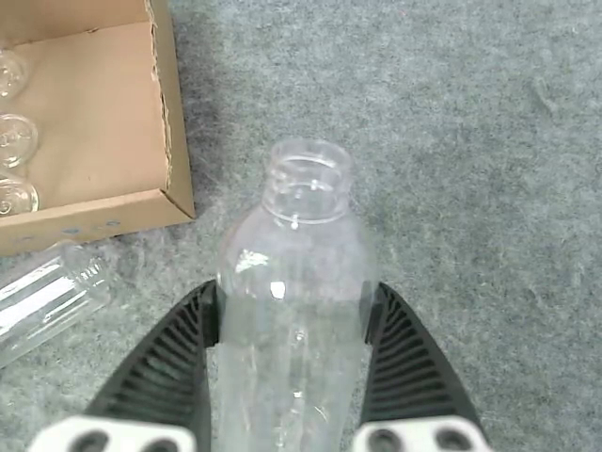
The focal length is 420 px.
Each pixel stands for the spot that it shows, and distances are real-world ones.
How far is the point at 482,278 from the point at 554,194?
63 mm

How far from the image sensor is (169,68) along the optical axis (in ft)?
0.813

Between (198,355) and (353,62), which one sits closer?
(198,355)

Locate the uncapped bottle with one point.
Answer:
[296,244]

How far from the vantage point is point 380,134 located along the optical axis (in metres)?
0.253

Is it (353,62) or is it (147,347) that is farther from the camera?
(353,62)

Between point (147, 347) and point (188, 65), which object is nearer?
point (147, 347)

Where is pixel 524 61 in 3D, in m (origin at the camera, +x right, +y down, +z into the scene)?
(0.129, -0.099, 0.255)

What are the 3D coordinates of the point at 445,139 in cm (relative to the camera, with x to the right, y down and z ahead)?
(8.0, -5.1, 24.9)

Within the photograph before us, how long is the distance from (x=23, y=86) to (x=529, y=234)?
0.325m

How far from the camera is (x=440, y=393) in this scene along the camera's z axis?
0.087 meters

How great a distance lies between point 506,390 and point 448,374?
0.158 metres

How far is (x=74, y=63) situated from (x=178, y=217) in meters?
0.136

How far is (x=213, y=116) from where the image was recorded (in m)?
0.264

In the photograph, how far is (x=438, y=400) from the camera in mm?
86

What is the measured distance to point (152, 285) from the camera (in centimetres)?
24.9

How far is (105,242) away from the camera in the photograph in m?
0.254

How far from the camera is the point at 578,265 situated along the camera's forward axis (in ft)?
0.754
